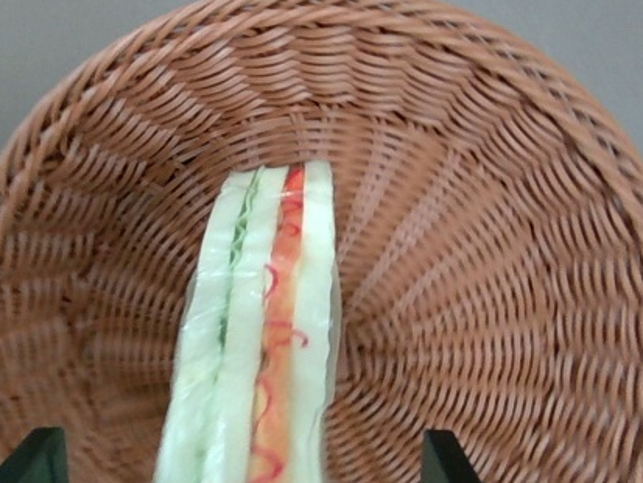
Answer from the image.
what is distance of the basket at (492, 222) to the camera
[inches] 10.7 inches
Depth to pixel (206, 77), please. [inches] 9.2 inches
For this image, is pixel (343, 156) less than 8 inches away from the camera? Write 1 for yes and 0 for no. 0
Which has the lower depth value, pixel (35, 208) or pixel (343, 289)? pixel (35, 208)
in the picture how much farther away pixel (470, 94) is than pixel (44, 441)
[inches] 4.1 inches
i need the depth for pixel (617, 27)
[inches] 10.7 inches
need distance pixel (44, 441) to pixel (470, 94)
[inches] 7.5 inches
